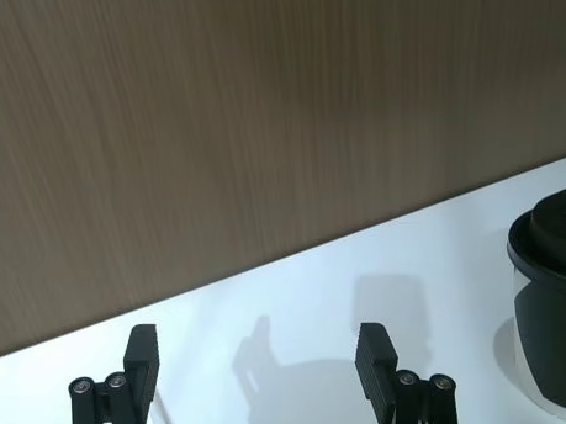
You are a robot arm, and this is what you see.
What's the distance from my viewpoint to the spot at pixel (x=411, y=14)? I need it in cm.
41

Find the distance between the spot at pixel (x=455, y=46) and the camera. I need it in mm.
445

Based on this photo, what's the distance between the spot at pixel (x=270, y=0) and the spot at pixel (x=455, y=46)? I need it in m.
0.18

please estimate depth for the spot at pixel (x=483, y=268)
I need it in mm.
399

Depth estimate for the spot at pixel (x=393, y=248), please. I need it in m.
0.44

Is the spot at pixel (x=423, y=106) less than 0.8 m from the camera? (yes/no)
yes

